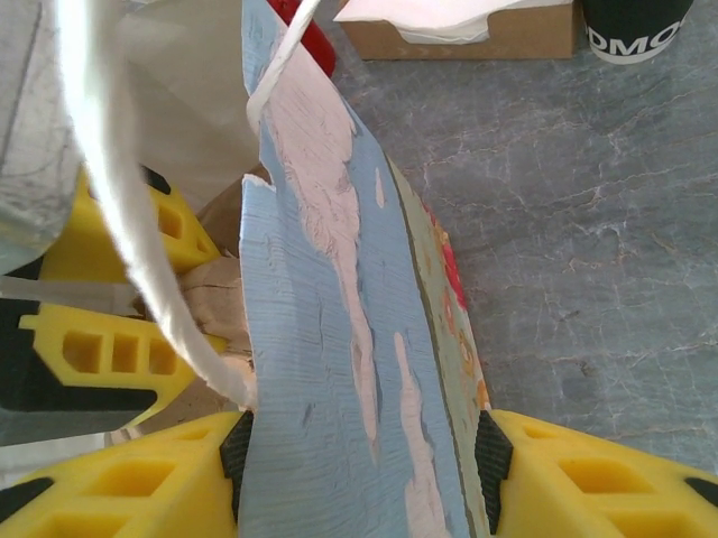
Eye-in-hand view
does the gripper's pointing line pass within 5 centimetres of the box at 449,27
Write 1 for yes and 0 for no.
0
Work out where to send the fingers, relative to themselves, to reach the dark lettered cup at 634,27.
18.5 centimetres to the right, then 8.9 centimetres up, then 27.1 centimetres forward
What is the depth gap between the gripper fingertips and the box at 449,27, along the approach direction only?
34.2 centimetres
